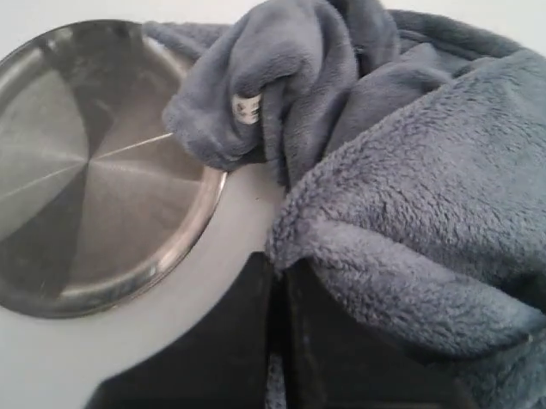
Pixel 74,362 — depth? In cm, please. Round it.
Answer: Maybe 33 cm.
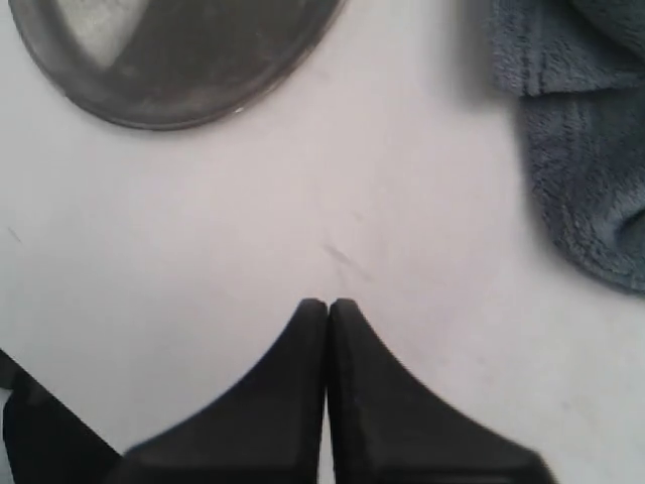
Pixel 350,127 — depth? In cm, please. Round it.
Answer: Maybe 26 cm.
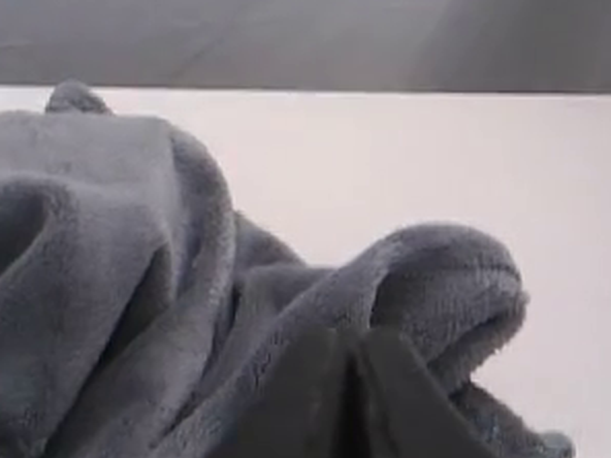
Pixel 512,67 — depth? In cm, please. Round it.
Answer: Maybe 116 cm.
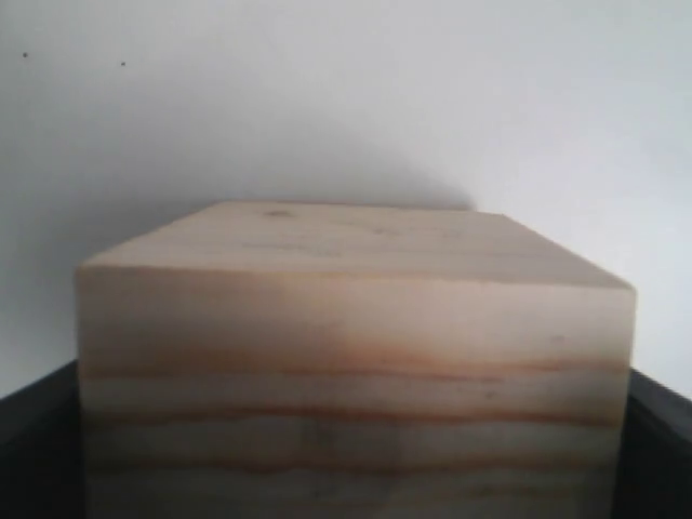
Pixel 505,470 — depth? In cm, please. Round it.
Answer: Maybe 6 cm.
